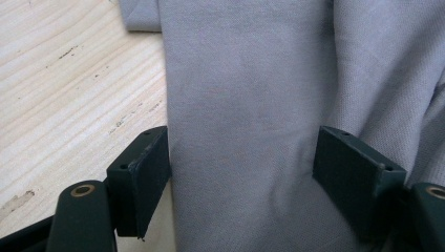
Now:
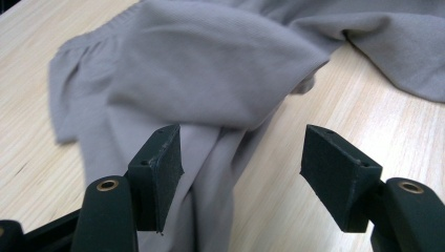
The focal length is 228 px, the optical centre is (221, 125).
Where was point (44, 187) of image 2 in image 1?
[105, 82]
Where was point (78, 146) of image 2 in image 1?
[154, 40]
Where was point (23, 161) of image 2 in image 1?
[72, 41]
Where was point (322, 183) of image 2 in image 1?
on the gripper
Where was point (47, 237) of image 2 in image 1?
on the gripper
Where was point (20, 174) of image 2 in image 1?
[68, 58]
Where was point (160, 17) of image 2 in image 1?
out of view
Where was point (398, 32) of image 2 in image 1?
out of view
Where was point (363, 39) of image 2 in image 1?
out of view
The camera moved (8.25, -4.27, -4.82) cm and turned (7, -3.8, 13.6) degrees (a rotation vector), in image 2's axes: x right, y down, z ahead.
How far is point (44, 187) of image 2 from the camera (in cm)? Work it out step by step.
In image 1: (105, 82)
Lens distortion: small
Corrected for the turn = (105, 82) rotated by (-7, 3.8, -13.6) degrees = (121, 136)
Shift in x = 121 - 44 = 77 px
Pixels from centre = 121 - 221 = -100 px
Depth = (focal length * move right - pixels from centre * move ahead) / shift = (228 * 8.25 - (-100) * (-4.82)) / 77 = (1881 - 482) / 77 = 1399 / 77 = 18.2 cm
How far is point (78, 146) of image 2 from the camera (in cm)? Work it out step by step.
In image 1: (154, 40)
Lens distortion: small
Corrected for the turn = (154, 40) rotated by (-7, 3.8, -13.6) degrees = (158, 87)
Shift in x = 158 - 78 = 80 px
Pixels from centre = 158 - 221 = -63 px
Depth = (focal length * move right - pixels from centre * move ahead) / shift = (228 * 8.25 - (-63) * (-4.82)) / 80 = (1881 - 303.66) / 80 = 1577.34 / 80 = 19.7 cm
